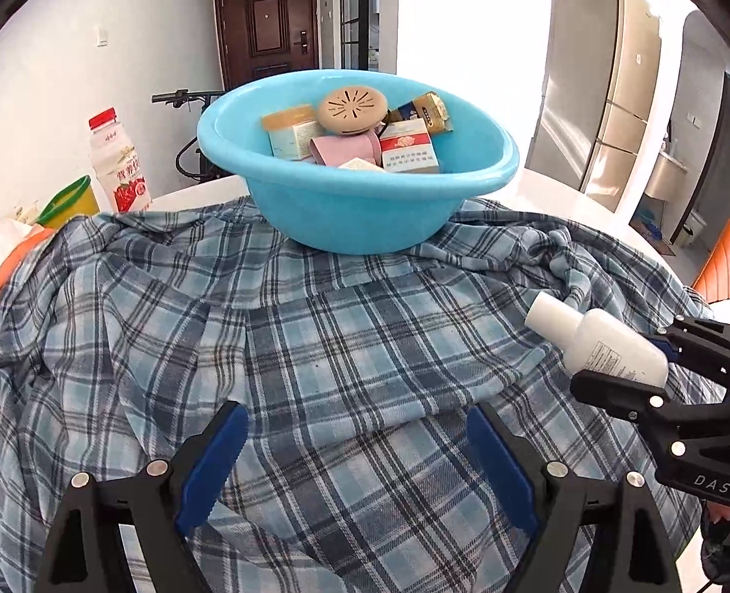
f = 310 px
pixel [220, 209] depth value: 0.371 m
pixel [122, 156] depth (from camera): 0.274 m
pixel [435, 66] depth value: 1.219 m
